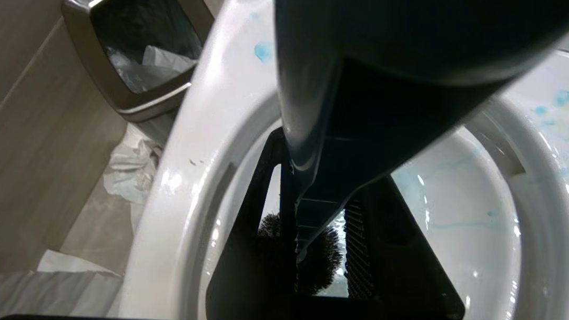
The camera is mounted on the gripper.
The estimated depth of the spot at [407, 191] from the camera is 15.9in.
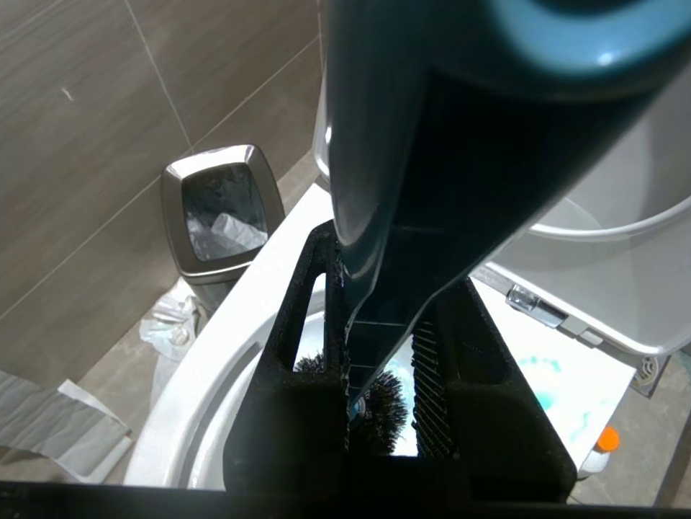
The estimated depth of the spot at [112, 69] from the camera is 23.1in.
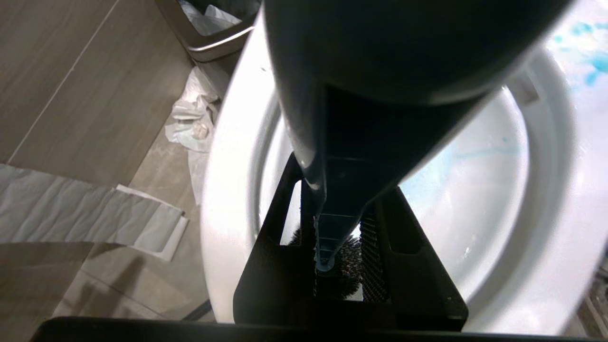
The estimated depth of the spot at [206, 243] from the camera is 10.2in.
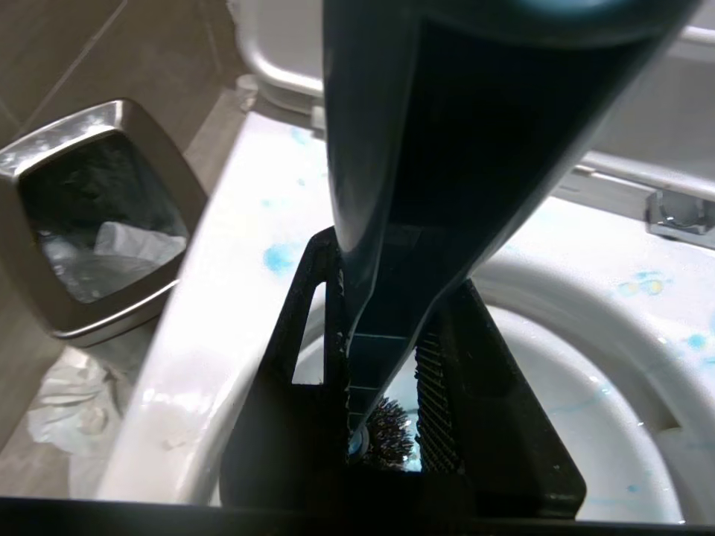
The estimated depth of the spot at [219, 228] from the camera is 10.8in.
